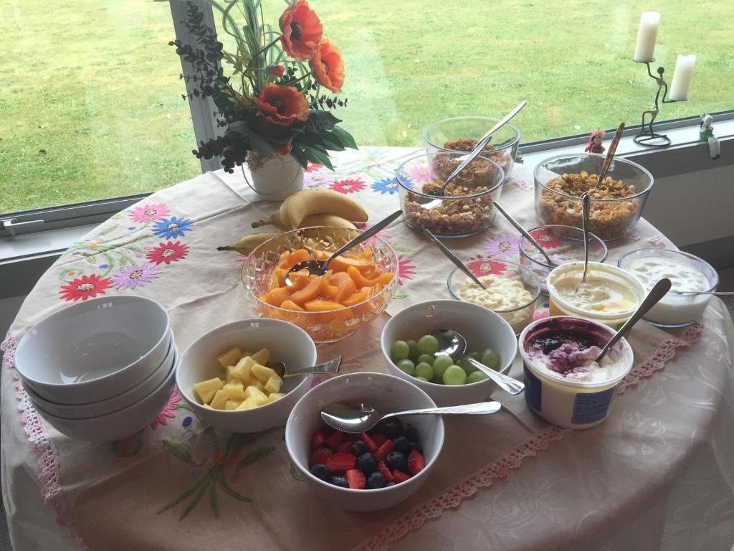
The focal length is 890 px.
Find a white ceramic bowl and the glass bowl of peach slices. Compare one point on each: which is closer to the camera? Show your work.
White ceramic bowl: at (384, 403), depth ≈ 95.4 cm
Glass bowl of peach slices: at (326, 293), depth ≈ 112.1 cm
Comparison: 95.4 < 112.1
Answer: white ceramic bowl
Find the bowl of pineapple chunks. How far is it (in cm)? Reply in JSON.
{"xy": [245, 374], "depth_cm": 98.6}
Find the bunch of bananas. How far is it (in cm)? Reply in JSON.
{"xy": [304, 217], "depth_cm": 135.4}
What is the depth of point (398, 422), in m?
0.926
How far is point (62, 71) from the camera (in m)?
1.861
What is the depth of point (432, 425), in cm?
90.4
